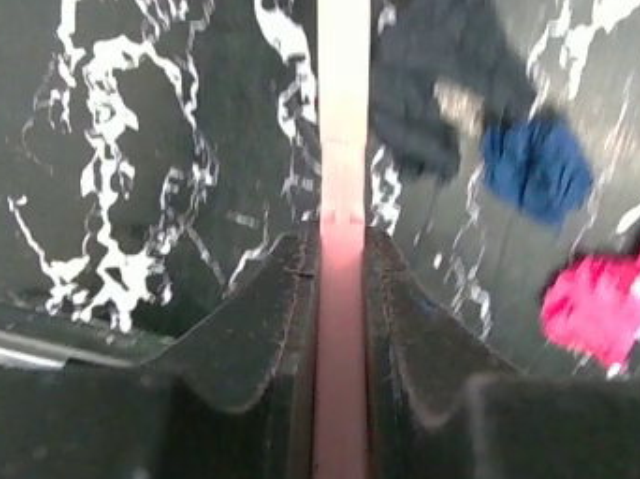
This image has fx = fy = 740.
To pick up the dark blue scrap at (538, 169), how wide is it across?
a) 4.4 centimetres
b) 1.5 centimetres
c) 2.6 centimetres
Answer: a) 4.4 centimetres
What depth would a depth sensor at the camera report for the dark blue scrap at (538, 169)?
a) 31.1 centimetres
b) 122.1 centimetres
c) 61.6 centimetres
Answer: a) 31.1 centimetres
